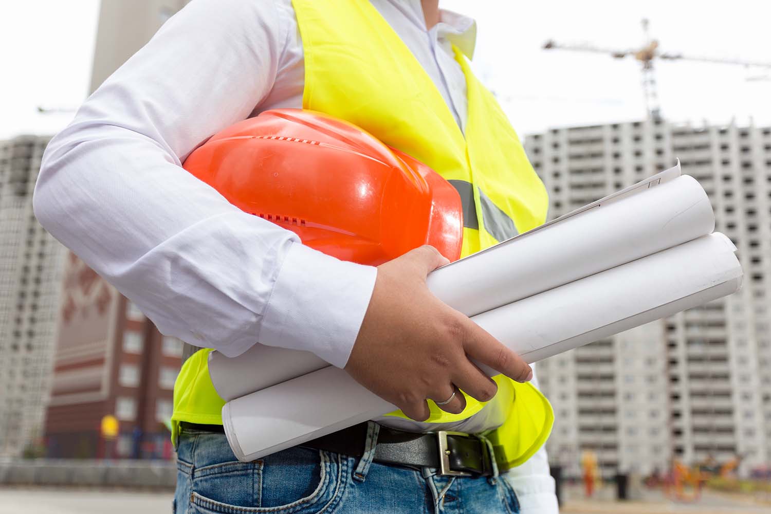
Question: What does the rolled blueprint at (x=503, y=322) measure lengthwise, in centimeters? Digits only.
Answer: 52.1

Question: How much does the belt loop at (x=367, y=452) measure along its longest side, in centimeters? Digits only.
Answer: 6.2

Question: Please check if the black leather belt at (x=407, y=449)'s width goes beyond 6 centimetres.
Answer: No

